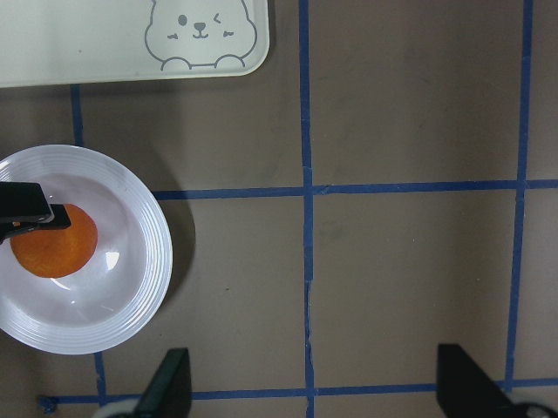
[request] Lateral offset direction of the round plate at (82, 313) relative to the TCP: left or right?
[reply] Left.
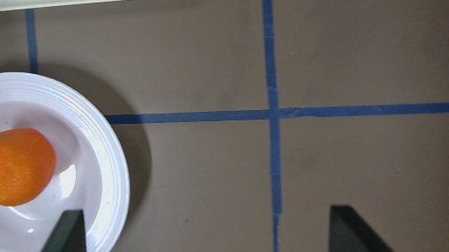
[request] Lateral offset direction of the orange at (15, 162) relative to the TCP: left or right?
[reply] Left.
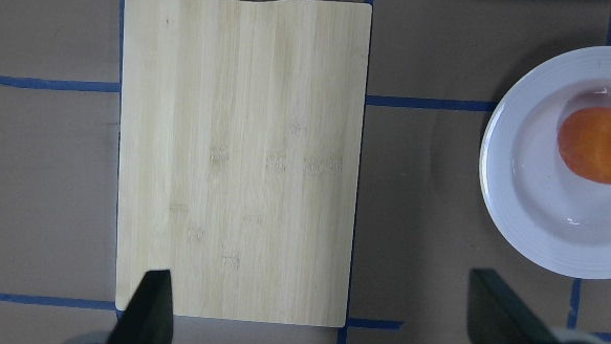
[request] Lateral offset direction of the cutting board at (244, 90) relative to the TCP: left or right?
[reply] Left.
